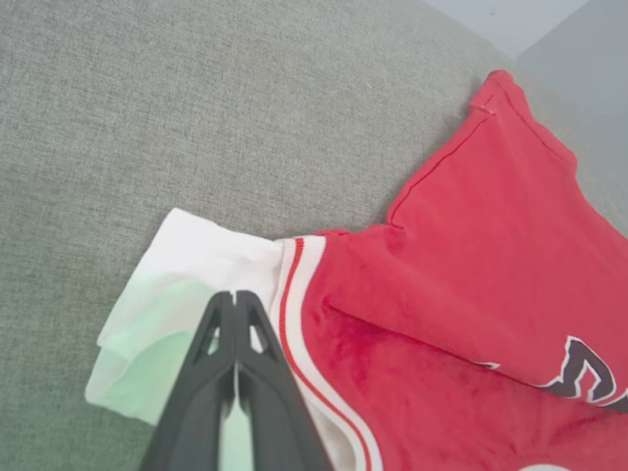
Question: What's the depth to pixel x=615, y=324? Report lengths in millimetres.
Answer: 315 mm

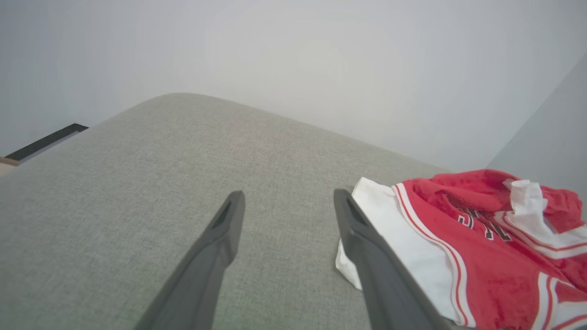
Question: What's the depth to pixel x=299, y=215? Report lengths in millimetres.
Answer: 240 mm

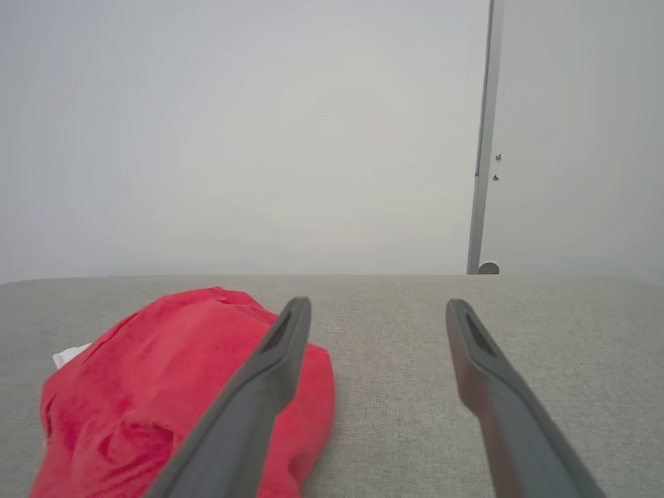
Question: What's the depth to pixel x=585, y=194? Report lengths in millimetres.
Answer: 605 mm

